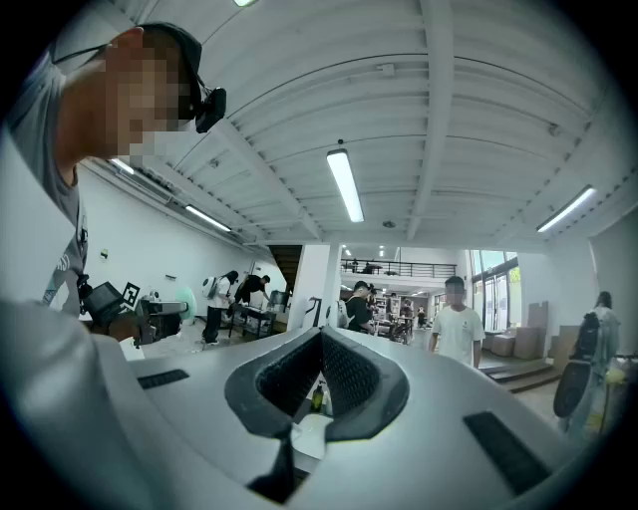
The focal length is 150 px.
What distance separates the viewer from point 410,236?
8.375 feet

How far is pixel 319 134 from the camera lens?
127.8 centimetres

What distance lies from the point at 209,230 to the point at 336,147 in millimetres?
4022

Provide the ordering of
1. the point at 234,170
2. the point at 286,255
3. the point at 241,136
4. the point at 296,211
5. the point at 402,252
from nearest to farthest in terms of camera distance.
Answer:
the point at 241,136
the point at 234,170
the point at 296,211
the point at 286,255
the point at 402,252

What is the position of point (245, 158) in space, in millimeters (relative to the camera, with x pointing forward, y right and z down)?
(1455, -844, -1101)

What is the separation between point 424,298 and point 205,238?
8.372 m

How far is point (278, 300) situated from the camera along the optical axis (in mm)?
4541

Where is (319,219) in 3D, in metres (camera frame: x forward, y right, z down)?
(3.001, 0.001, -0.714)

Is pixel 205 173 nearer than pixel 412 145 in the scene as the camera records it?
No

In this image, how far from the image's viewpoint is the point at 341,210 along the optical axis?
8.405 ft

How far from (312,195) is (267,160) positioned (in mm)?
859

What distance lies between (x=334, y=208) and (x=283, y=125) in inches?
61.22

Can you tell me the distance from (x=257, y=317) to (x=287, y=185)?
2.675m

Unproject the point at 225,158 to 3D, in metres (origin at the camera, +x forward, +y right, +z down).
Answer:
(1.682, -1.297, -1.332)

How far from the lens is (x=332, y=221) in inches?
118.40

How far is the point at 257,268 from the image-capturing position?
5490mm

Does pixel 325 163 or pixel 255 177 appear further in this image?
pixel 255 177

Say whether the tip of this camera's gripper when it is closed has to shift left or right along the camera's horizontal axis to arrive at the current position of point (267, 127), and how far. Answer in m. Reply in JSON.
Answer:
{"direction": "left", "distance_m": 0.527}

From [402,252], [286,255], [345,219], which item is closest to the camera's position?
[345,219]

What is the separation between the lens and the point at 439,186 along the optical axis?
5.014 ft

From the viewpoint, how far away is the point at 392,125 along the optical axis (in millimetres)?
1025

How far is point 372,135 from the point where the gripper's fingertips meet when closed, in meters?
1.690

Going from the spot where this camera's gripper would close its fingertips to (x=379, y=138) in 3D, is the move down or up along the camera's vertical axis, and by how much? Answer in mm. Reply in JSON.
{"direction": "up", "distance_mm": 1183}

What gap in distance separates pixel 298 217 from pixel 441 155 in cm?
221.8

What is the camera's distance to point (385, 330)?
3.647m

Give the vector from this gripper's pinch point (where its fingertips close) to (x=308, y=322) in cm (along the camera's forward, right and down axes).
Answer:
(328.9, -25.2, 155.1)

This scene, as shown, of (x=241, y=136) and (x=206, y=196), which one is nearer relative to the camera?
(x=241, y=136)
